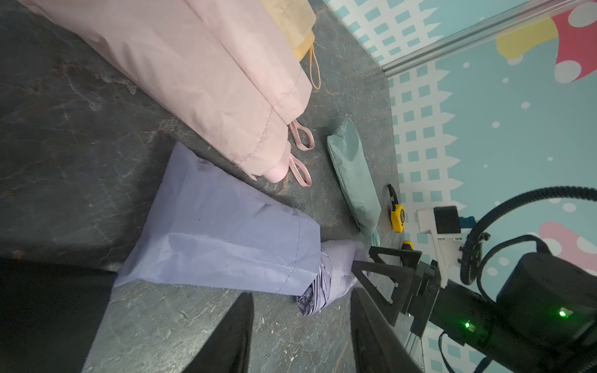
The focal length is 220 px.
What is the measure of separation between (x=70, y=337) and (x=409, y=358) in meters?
0.142

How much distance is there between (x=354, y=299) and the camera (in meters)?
0.089

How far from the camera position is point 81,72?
0.130 m

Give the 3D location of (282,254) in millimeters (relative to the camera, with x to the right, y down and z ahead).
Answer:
(-14, 59, 203)

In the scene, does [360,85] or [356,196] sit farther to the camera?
[360,85]

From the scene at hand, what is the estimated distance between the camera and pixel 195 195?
153 mm

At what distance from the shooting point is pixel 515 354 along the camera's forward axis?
0.722ft

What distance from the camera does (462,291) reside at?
267 millimetres

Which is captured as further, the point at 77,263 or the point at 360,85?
the point at 360,85

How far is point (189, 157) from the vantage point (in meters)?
0.159

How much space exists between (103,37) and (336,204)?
0.309 m

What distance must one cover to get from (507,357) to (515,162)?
1.632ft

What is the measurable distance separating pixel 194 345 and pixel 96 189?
0.410ft

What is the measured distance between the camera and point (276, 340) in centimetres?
23.2

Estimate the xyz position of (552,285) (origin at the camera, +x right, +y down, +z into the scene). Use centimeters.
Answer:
(22.8, 8.3, 19.3)

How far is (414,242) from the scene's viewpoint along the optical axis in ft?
2.239

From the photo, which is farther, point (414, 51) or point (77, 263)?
point (414, 51)

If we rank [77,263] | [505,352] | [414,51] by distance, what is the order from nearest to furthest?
[77,263] < [505,352] < [414,51]

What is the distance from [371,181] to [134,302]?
0.338 m

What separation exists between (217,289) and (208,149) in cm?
11.3

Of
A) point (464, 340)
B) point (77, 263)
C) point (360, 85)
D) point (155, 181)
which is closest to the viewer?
point (77, 263)

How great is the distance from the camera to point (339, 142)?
0.319 m

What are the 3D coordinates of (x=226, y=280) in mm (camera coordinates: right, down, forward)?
(-56, 69, 170)
